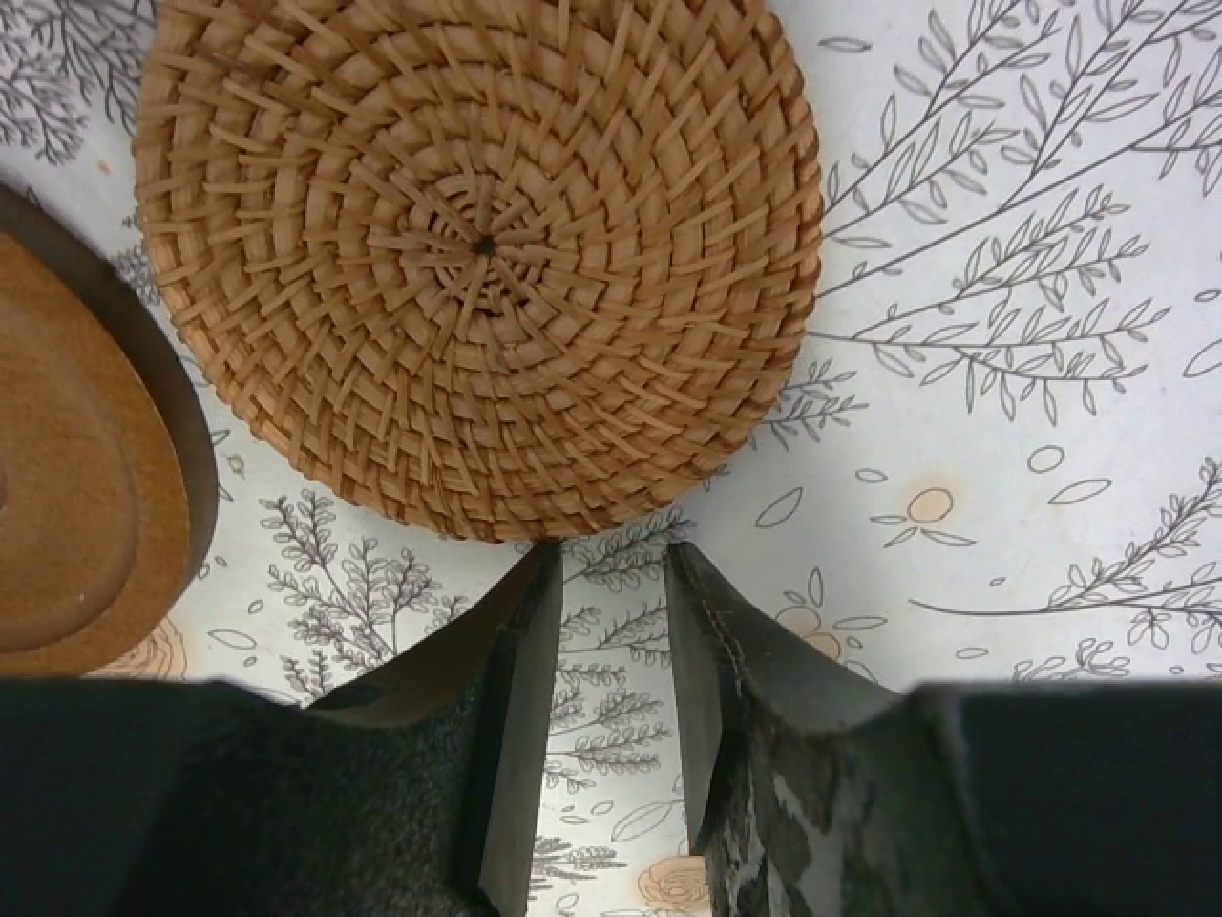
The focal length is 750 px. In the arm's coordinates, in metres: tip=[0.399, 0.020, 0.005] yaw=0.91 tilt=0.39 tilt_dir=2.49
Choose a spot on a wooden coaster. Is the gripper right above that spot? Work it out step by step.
Wooden coaster: pixel (104, 524)
Spot straight below the gripper: (614, 555)
Gap right in the picture ≈ -0.094 m
Gap up in the picture ≈ 0.013 m
Picture right, in the arm's axes = (cos(yaw), sin(yaw)) = (cos(0.91), sin(0.91)) = (0.614, 0.790)
Picture up, in the arm's axes = (-sin(yaw), cos(yaw)) = (-0.790, 0.614)
Move = gap right × picture right + gap up × picture up = -0.094 × (0.614, 0.790) + 0.013 × (-0.790, 0.614) = (-0.068, -0.066) m
Goal = tip + move = (0.399, 0.020) + (-0.068, -0.066) = (0.331, -0.046) m
Distance to move = √((-0.068)² + (-0.066)²) = 0.095 m
Lined up (within 0.02 m)? 0.095 ≥ 0.02, so no
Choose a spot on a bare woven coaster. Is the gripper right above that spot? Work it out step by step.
Bare woven coaster: pixel (485, 249)
Spot straight below the gripper: (614, 555)
Gap right in the picture ≈ -0.019 m
Gap up in the picture ≈ 0.061 m
Picture right, in the arm's axes = (cos(yaw), sin(yaw)) = (cos(0.91), sin(0.91)) = (0.614, 0.790)
Picture up, in the arm's axes = (-sin(yaw), cos(yaw)) = (-0.790, 0.614)
Move = gap right × picture right + gap up × picture up = -0.019 × (0.614, 0.790) + 0.061 × (-0.790, 0.614) = (-0.060, 0.022) m
Goal = tip + move = (0.399, 0.020) + (-0.060, 0.022) = (0.339, 0.042) m
Distance to move = √((-0.060)² + 0.022²) = 0.064 m
Lined up (within 0.02 m)? 0.064 ≥ 0.02, so no
